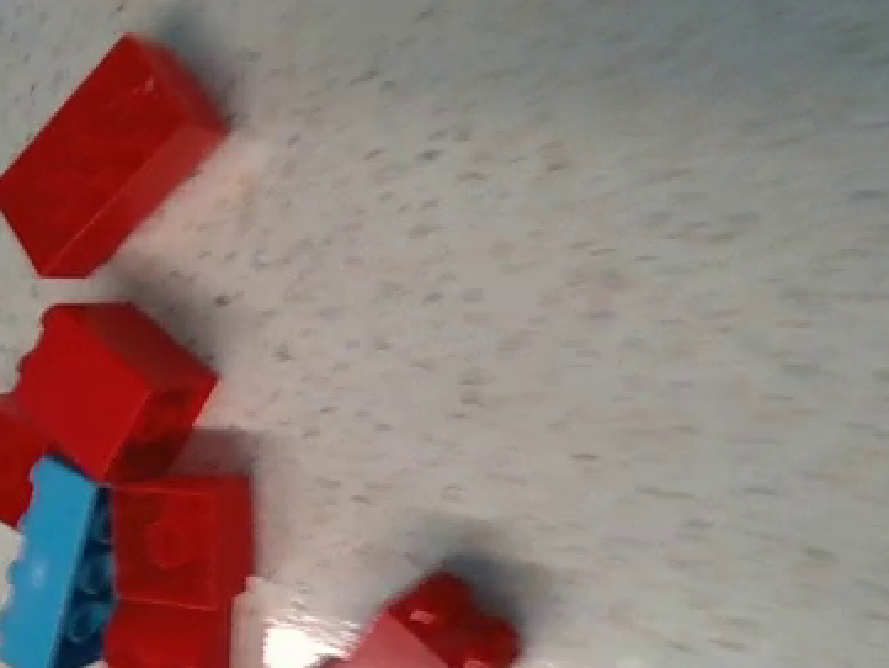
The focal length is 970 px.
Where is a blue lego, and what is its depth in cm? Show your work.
Location: (52, 619)
Opposite edges: (13, 562), (111, 586)
Span in pixels = sqrt((111 - 13)^2 + (586 - 562)^2) = 101 px
True span ≈ 2.8 cm
Depth = focal length * true span / span in pixels = 970 * 2.8 / 101 = 26.9 cm
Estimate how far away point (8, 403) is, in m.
0.279
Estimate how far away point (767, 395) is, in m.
0.208
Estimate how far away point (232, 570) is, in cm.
25.8
